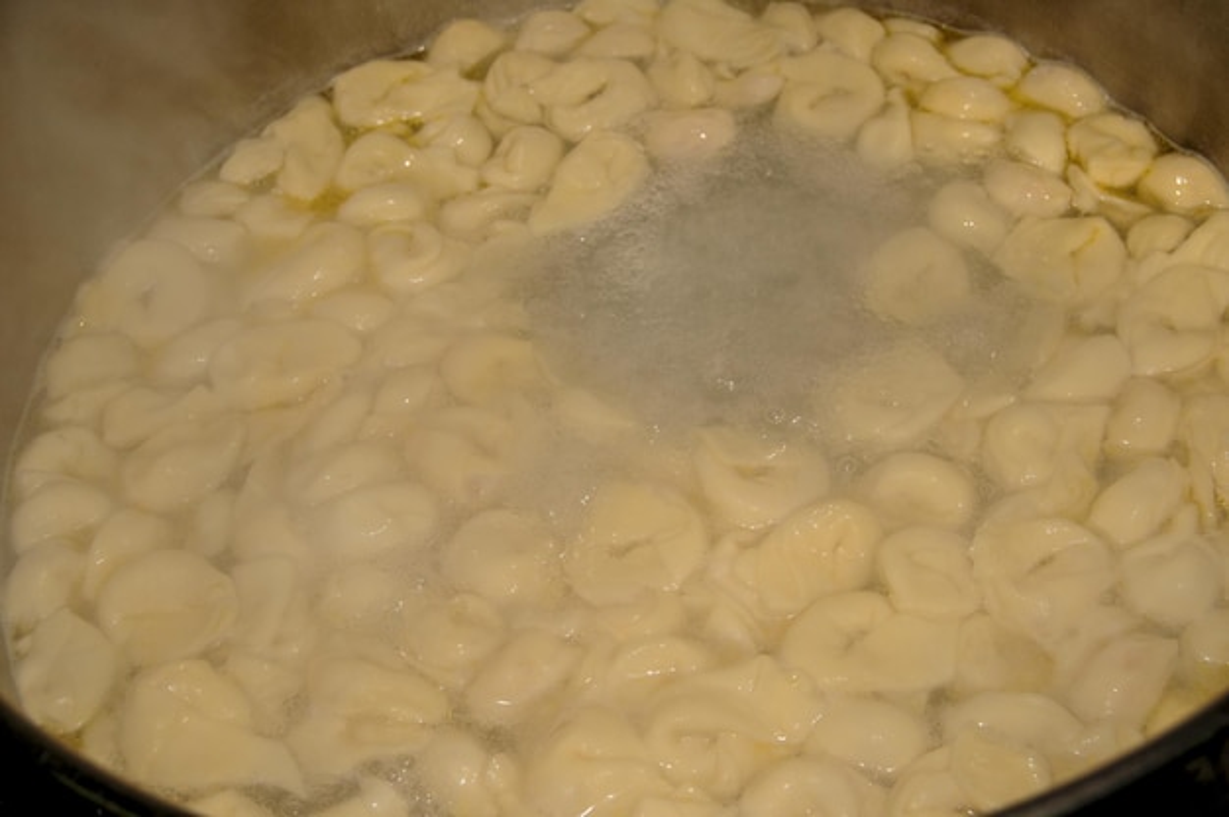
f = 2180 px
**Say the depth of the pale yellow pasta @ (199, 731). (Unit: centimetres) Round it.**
Close to 40 cm.

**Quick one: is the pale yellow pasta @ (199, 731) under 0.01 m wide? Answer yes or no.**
No.

